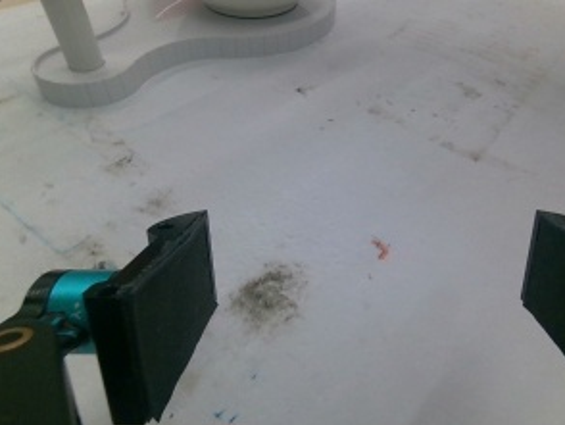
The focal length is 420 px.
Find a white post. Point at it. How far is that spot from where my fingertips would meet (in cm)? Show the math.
Where the fingertips would meet: pixel (368, 258), depth ≈ 11.4 cm
White post: pixel (81, 58), depth ≈ 24.3 cm
Ahead = object depth − fingertip depth = 24.3 − 11.4 = 12.9 cm
Right of the fingertips ≈ -15.7 cm
Down from the fingertips ≈ -10.9 cm
Distance = √(ahead² + right² + down²) = √(12.9² + (-15.7)² + (-10.9)²) = 23.1 cm
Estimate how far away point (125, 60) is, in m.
0.258
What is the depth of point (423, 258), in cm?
18.7
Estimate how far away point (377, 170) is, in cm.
22.5
